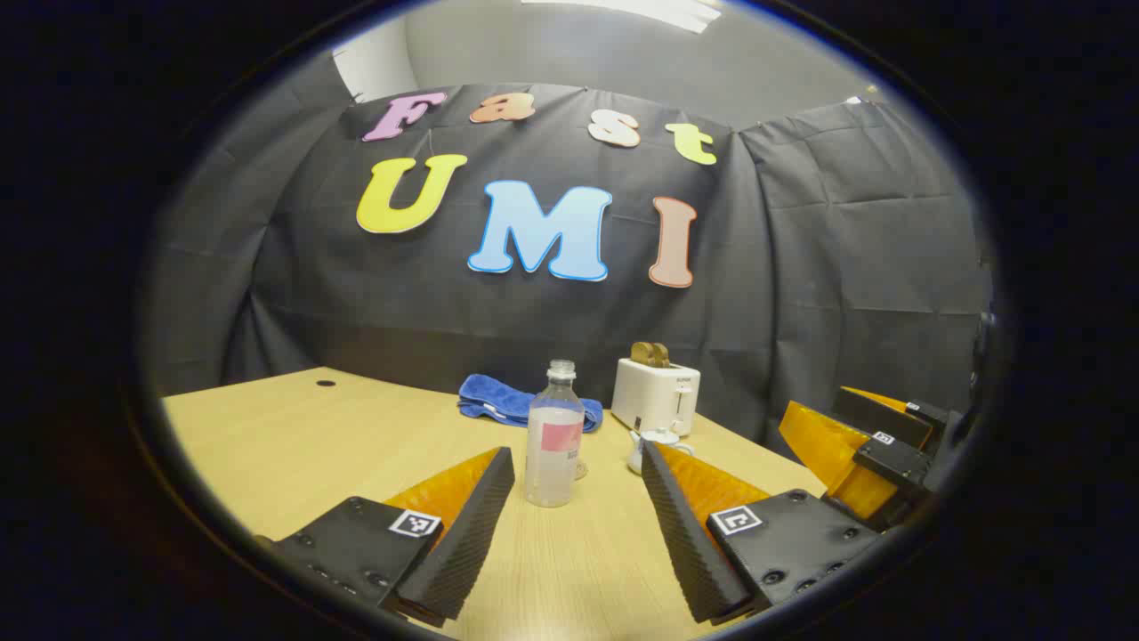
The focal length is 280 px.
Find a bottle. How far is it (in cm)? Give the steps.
Pixel: (555, 421)
Edges: (528, 430), (580, 436)
Apparent size = sqrt((580 - 528)**2 + (436 - 430)**2) = 52 px
Real size ~ 5.8 cm
Distance = focal length * real size / apparent size = 280 * 5.8 / 52 = 31.2 cm
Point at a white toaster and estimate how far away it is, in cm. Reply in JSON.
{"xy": [654, 390], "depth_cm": 56.9}
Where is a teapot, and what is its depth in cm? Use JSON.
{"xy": [662, 434], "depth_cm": 42.2}
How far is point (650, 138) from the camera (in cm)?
79.6
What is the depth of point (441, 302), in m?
0.743
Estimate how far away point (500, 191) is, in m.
0.760
